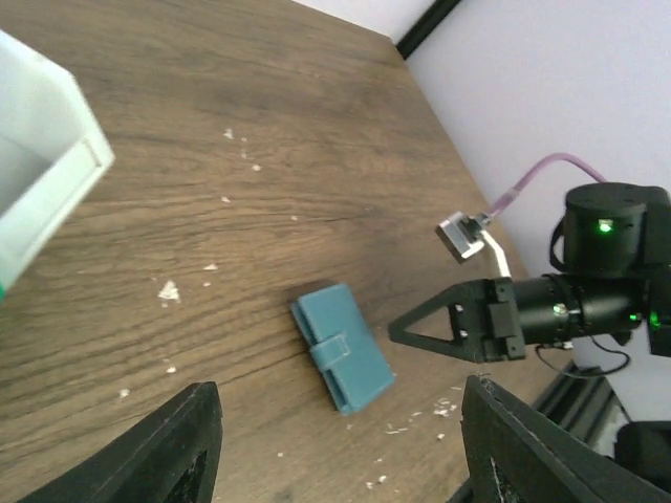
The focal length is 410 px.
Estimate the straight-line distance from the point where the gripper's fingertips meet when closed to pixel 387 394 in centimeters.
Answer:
31.7

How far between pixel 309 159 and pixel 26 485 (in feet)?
1.262

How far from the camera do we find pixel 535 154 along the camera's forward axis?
28.96 inches

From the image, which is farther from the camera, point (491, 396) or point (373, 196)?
point (373, 196)

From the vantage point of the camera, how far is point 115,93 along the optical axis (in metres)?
0.365

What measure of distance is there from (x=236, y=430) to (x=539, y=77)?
0.744 meters

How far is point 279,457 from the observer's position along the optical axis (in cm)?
30.2

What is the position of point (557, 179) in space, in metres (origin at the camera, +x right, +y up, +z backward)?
(0.381, 0.132, -0.715)

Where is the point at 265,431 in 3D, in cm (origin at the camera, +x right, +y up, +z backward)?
(-5.5, -13.1, -30.4)

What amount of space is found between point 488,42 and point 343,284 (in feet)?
2.080

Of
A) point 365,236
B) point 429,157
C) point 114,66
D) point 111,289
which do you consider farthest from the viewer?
point 429,157

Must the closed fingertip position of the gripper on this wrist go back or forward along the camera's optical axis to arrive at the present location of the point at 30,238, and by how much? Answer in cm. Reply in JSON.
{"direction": "forward", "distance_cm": 13.7}

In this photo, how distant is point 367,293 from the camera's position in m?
0.442

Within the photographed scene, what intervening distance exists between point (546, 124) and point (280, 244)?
0.572 meters

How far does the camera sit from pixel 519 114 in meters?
0.747

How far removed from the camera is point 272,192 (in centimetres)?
42.6

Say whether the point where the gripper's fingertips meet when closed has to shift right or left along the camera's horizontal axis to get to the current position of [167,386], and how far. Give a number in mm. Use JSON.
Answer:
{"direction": "left", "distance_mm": 118}

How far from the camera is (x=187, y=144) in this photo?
0.388 metres

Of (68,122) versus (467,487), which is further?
(467,487)

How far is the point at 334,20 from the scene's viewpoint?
0.722 meters

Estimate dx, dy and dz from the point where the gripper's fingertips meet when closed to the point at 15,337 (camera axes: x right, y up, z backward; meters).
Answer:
(-0.192, -0.014, -0.144)

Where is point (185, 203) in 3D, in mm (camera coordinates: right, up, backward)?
(-134, 45, -355)

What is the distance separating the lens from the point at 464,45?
0.803 metres

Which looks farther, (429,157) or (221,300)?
(429,157)

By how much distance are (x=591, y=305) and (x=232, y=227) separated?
0.309 meters

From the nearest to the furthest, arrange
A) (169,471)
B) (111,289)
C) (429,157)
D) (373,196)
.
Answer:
1. (169,471)
2. (111,289)
3. (373,196)
4. (429,157)

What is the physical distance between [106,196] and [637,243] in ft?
1.306
